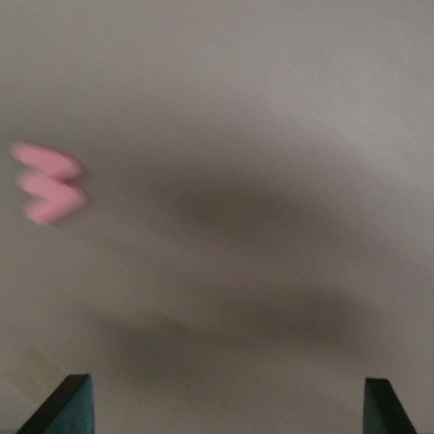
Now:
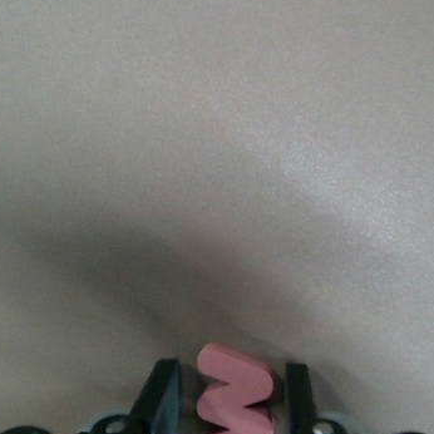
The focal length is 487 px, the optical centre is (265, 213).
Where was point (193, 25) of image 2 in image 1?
out of view
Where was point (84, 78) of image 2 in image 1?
out of view
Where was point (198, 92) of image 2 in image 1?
out of view
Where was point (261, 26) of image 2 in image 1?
out of view
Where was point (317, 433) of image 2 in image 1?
on the gripper
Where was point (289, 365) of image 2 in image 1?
on the gripper
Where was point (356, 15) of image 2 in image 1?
out of view
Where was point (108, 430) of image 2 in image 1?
on the gripper
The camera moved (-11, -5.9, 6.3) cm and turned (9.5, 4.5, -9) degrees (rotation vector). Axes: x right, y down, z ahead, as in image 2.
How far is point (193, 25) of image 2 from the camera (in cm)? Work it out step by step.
Match in image 1: out of view, so can't triangulate
Estimated depth ≈ 16.0 cm
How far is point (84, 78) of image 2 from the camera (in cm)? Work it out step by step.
Match in image 1: out of view, so can't triangulate
Estimated depth ≈ 16.0 cm
